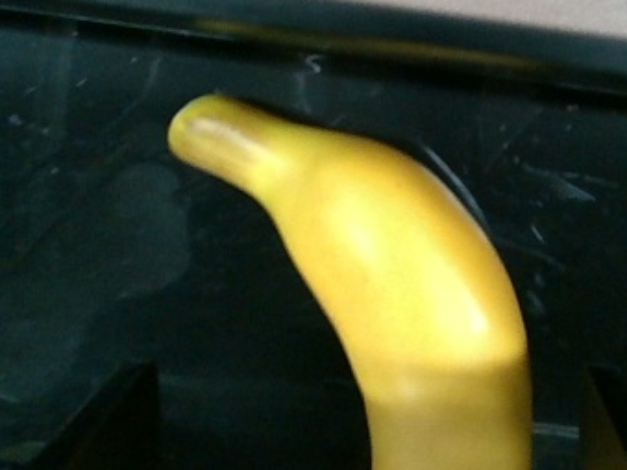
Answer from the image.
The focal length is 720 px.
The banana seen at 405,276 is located 1.6 in from the end effector's fingertips.
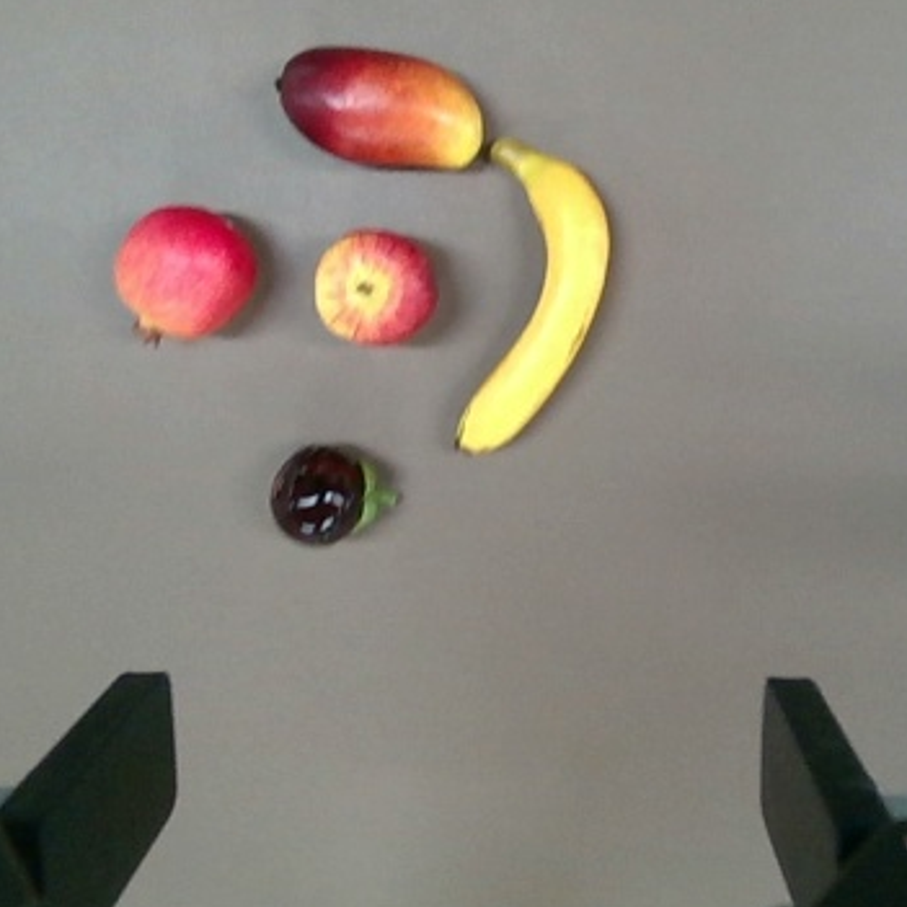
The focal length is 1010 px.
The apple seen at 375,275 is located 16.7 in from the end effector's fingertips.
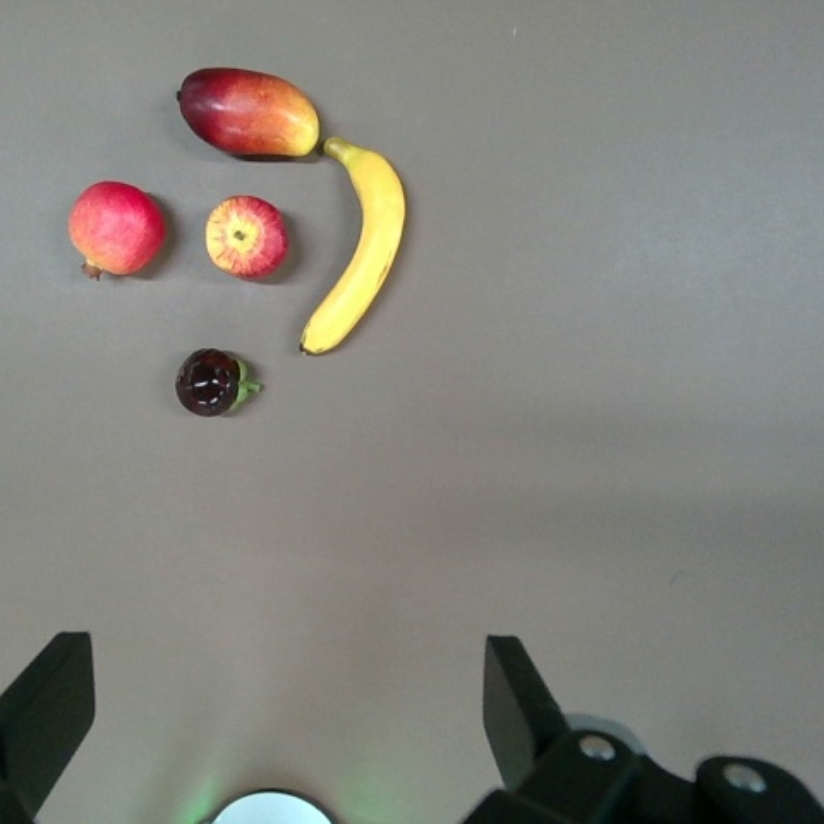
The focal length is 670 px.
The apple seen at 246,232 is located 17.7 in from the end effector's fingertips.
